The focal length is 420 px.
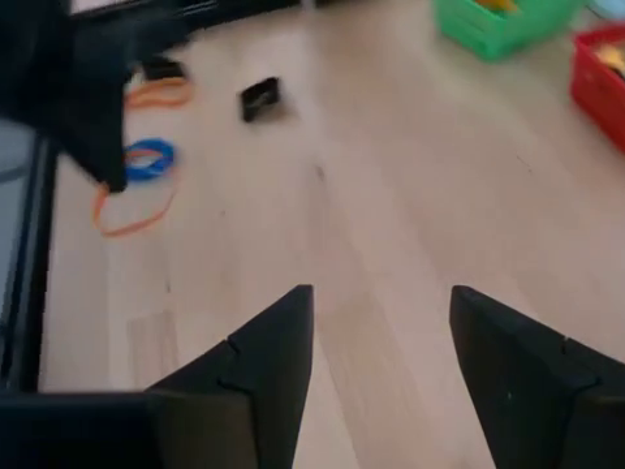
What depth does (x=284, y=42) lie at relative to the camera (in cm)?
48.8

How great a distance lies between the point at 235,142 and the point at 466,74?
240mm

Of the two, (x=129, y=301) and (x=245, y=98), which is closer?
(x=129, y=301)

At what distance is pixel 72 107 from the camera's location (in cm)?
25.7

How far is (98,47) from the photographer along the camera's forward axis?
0.242m

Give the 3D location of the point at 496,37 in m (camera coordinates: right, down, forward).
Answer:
(0.178, -0.190, 0.390)

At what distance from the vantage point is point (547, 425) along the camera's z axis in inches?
2.50

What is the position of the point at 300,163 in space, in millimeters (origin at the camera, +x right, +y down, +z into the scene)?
(-10, -63, 377)

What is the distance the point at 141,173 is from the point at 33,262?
110 mm

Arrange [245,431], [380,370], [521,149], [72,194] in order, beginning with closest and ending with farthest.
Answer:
[245,431]
[380,370]
[521,149]
[72,194]

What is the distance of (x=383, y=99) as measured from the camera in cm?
40.9

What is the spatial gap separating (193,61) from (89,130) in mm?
260

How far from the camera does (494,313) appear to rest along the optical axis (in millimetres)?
85

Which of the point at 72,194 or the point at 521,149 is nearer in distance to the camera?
the point at 521,149

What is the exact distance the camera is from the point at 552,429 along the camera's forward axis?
6.2 cm

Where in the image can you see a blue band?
[150, 159]

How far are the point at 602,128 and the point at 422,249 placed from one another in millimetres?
202

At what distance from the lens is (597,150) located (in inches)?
13.28
